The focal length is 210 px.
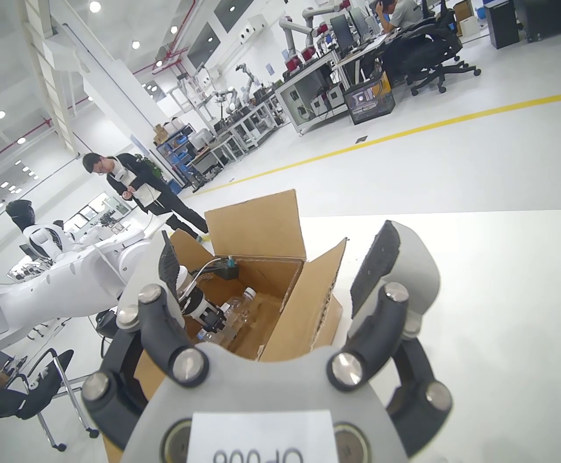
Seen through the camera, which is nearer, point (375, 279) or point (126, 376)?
point (126, 376)

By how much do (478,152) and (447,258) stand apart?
56.14 inches

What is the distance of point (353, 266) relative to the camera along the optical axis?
480mm

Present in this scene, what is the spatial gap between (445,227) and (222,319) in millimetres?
503

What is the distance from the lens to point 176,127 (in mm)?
4838

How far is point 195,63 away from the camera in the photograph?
627.0cm

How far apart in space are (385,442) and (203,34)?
8157 mm

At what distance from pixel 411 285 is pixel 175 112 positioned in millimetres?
6742

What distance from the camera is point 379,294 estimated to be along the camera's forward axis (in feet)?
0.25

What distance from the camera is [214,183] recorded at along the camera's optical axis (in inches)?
193.83

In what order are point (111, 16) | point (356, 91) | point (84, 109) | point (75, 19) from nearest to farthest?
point (356, 91), point (75, 19), point (111, 16), point (84, 109)

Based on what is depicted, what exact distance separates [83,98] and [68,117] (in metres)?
0.73

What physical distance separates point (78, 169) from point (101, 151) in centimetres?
75.0

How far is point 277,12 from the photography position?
4.44 meters

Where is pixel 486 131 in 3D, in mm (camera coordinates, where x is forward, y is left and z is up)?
(1328, -1485, 631)

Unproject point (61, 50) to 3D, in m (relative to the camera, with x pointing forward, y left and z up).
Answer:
(3.185, 3.634, 2.962)

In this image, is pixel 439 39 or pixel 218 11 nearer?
pixel 439 39

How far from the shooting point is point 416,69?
7.183ft

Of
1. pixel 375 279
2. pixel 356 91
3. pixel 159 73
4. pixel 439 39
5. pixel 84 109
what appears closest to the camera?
pixel 375 279

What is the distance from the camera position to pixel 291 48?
10.782 ft

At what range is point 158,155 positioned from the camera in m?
4.76

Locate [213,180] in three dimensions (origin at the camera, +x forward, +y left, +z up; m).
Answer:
(5.197, 1.488, 1.028)

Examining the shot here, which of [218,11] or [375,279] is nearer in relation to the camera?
[375,279]
